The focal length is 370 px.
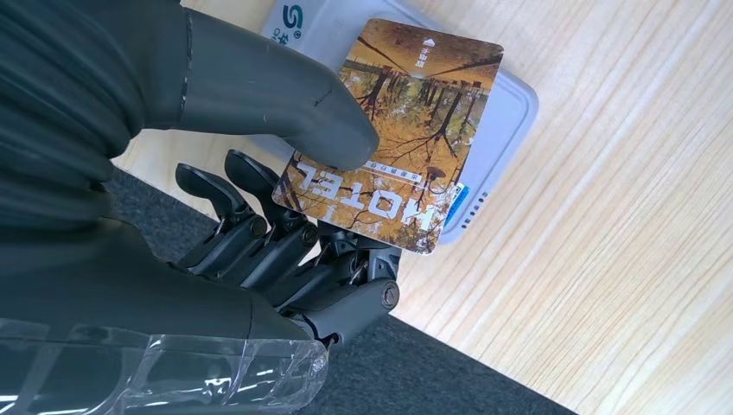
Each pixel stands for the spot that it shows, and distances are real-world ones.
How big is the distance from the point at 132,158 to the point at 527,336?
0.829 ft

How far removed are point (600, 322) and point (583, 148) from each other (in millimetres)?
112

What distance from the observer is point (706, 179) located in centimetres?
21.1

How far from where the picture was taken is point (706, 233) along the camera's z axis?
0.720 feet

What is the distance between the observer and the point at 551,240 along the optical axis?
0.723 feet

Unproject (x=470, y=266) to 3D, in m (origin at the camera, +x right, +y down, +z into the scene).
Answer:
(0.063, 0.032, 0.222)

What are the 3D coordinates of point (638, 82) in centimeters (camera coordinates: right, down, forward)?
(14.7, -7.0, 19.8)

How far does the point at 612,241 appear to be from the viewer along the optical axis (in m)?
0.221

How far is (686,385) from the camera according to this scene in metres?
0.246

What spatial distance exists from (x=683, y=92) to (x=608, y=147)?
0.154ft

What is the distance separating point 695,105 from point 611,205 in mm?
67

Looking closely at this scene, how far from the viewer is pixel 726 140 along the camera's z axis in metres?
0.206

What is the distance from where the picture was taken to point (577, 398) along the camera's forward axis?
248mm

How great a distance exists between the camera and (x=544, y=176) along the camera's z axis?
0.211 m

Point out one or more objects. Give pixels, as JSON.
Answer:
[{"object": "card", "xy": [393, 130]}]
